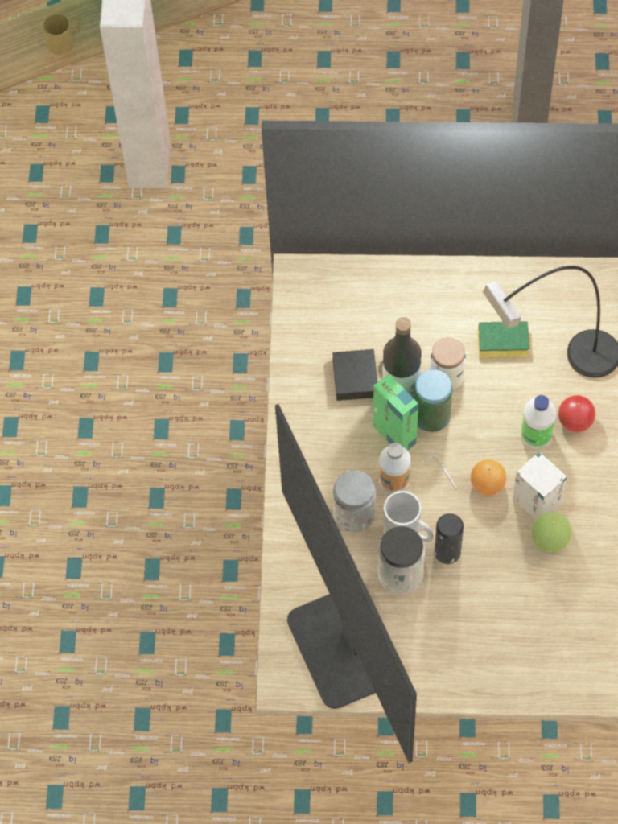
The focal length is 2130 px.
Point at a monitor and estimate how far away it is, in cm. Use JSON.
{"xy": [343, 615], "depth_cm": 394.9}
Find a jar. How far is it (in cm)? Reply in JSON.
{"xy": [433, 400], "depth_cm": 418.6}
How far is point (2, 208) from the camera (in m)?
5.640
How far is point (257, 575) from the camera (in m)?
5.142
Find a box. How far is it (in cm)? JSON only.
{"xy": [539, 486], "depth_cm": 411.0}
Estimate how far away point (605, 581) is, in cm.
415.0
